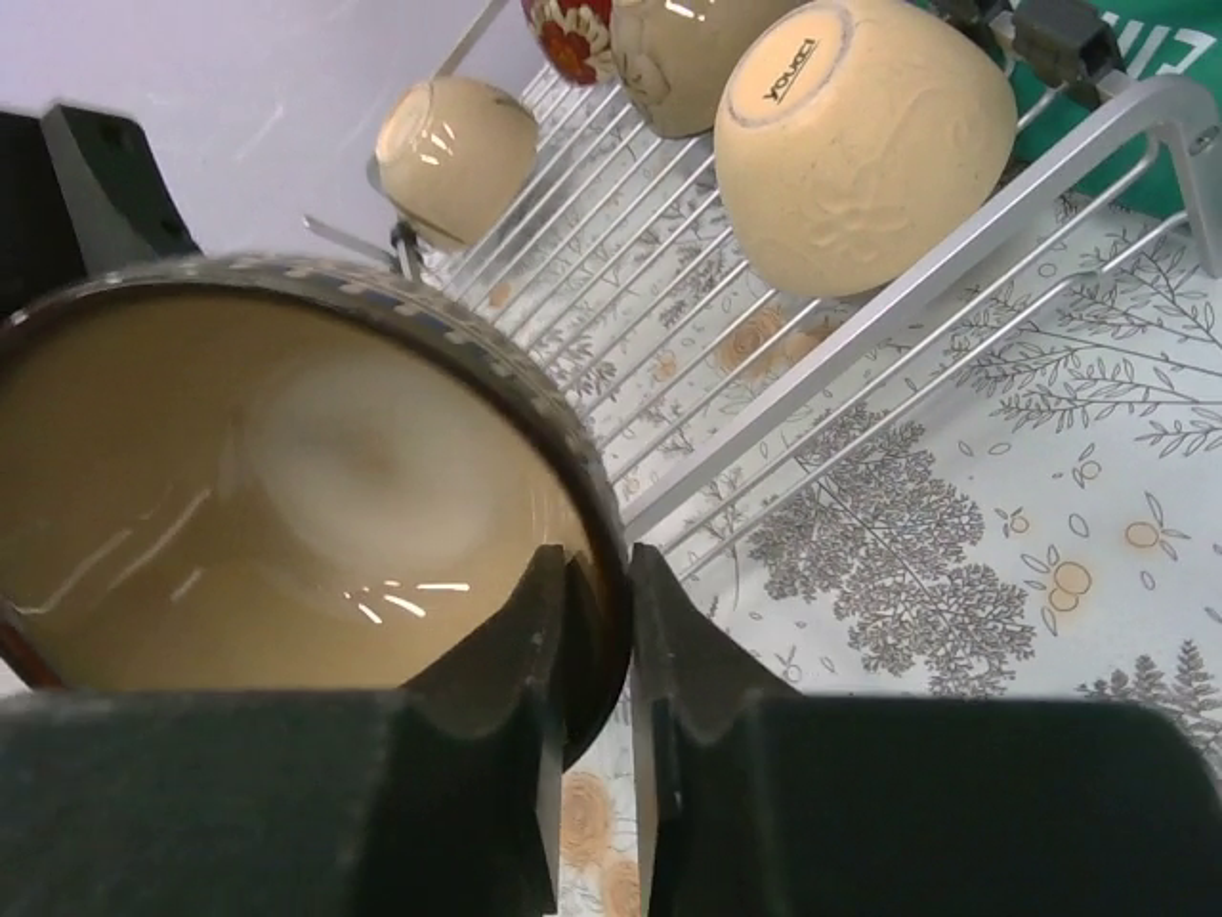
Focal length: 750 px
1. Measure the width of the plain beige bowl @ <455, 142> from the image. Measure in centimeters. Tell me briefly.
That'd be about 9.8 cm.
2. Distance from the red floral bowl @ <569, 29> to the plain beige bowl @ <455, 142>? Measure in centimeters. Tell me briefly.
Just about 9.3 cm.
